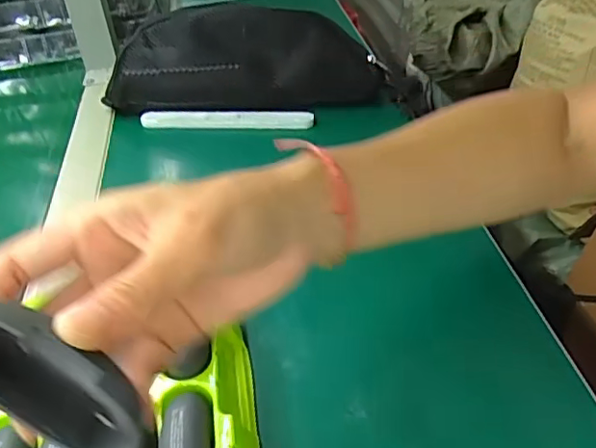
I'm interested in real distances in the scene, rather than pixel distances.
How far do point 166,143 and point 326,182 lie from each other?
351 millimetres

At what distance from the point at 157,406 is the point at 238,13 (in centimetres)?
41.0

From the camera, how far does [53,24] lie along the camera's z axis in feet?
2.298

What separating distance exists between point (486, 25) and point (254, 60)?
1055 mm

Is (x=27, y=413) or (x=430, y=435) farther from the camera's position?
(x=430, y=435)

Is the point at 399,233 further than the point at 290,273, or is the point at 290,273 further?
the point at 399,233

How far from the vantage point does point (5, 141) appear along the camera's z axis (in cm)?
78.3

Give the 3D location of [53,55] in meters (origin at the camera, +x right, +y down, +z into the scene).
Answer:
(-0.314, -0.216, 0.719)

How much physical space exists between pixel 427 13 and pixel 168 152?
1.128 meters

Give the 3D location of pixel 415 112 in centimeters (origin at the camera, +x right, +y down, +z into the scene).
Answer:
(11.7, -11.1, 56.7)

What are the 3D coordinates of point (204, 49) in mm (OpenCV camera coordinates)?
(-92, -171, 555)

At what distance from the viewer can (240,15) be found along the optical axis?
565mm

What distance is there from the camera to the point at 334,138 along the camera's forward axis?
0.567 m

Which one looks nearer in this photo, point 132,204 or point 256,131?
point 132,204

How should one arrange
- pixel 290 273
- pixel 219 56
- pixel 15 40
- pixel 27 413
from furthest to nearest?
pixel 15 40 > pixel 219 56 > pixel 290 273 > pixel 27 413

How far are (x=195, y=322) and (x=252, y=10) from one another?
1.346 ft

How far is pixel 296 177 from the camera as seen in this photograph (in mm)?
256

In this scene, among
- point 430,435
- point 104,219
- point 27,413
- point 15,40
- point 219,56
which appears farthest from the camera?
point 15,40

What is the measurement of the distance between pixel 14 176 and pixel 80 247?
685 mm

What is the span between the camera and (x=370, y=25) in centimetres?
177.9

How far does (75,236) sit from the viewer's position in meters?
0.217

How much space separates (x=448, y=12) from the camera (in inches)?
58.87

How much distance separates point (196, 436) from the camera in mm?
271
